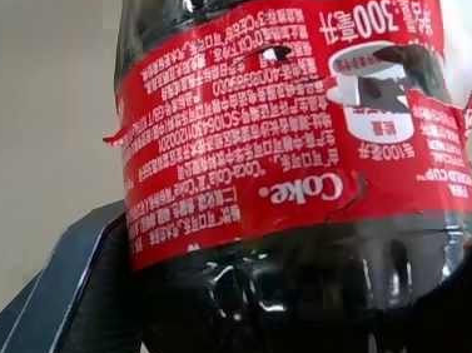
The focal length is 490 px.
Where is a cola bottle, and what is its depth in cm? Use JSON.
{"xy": [306, 212], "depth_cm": 6.3}
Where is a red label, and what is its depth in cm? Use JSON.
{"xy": [272, 118], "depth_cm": 6.6}
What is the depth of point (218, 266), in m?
0.064
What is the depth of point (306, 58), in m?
0.068
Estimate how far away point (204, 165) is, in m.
0.066
